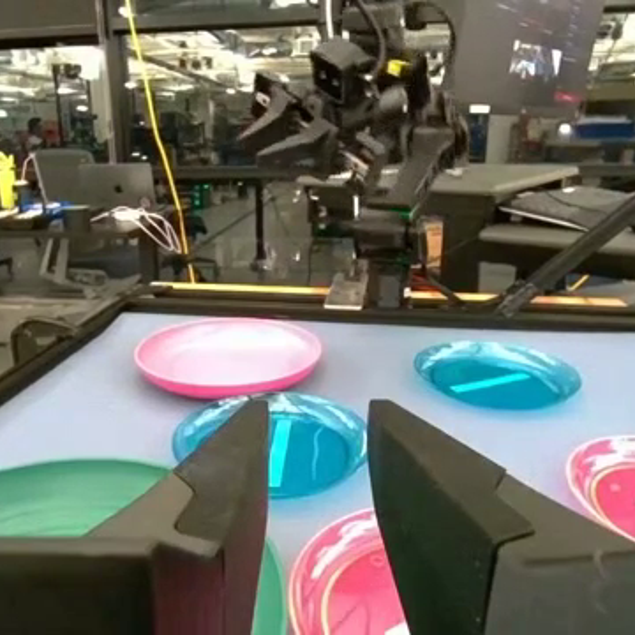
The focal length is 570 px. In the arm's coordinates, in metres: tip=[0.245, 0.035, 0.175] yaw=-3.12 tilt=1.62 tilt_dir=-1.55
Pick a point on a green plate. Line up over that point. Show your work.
Green plate: pixel (11, 512)
Where the gripper would land: below the image
Gap right in the image ~ -0.164 m
Gap up in the image ~ 0.199 m
Image right, in the arm's axes = (cos(yaw), sin(yaw)) = (cos(-3.12), sin(-3.12)) = (-1.000, -0.022)
Image up, in the arm's axes = (-sin(yaw), cos(yaw)) = (0.022, -1.000)
Move = gap right * image right + gap up * image up = -0.164 * (-1.000, -0.022) + 0.199 * (0.022, -1.000) = (0.168, -0.195) m
Target = tip + move = (0.245, 0.035) + (0.168, -0.195) = (0.413, -0.160) m
Distance to move = sqrt(0.168**2 + (-0.195)**2) = 0.257 m
Lined up already (within 0.02 m)? 0.257 >= 0.02, so no
